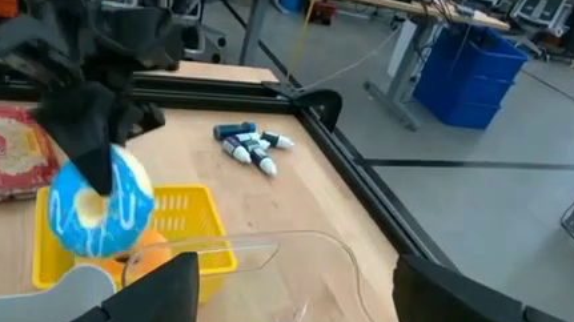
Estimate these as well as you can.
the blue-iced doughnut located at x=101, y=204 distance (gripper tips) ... 0.240 m
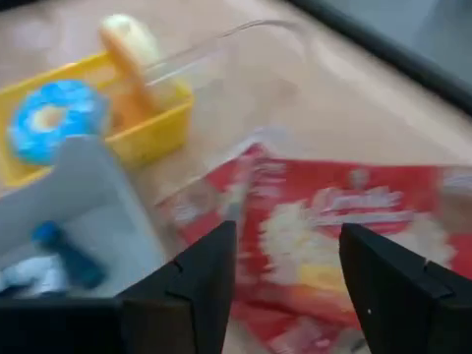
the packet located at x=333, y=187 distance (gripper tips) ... 0.113 m
